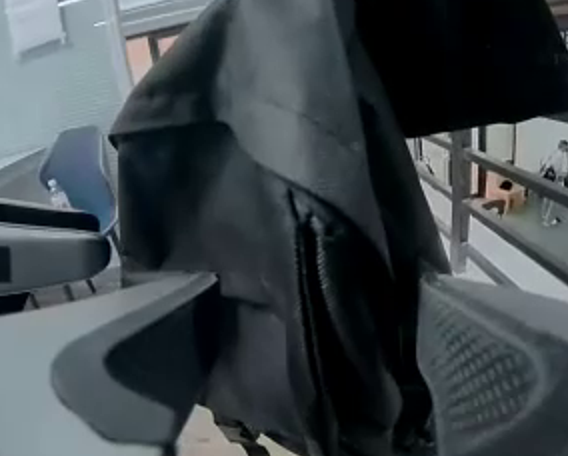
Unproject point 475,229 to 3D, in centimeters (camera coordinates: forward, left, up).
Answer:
(99.5, -68.1, -3.7)

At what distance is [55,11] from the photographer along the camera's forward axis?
970mm

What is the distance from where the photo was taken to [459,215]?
0.90 meters

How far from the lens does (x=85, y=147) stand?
112.5 centimetres

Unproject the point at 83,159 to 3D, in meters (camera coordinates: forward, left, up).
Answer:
(1.115, 0.828, 0.234)

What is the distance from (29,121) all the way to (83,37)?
1.693 ft

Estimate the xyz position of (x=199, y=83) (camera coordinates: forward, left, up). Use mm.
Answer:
(135, 44, 69)

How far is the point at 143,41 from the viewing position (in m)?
3.07

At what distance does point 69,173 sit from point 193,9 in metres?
2.88

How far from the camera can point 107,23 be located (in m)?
1.04

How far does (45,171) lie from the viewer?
1144 millimetres

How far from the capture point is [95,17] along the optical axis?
1.01 metres

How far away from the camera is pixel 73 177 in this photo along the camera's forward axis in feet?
3.67

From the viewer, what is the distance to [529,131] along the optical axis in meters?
2.83
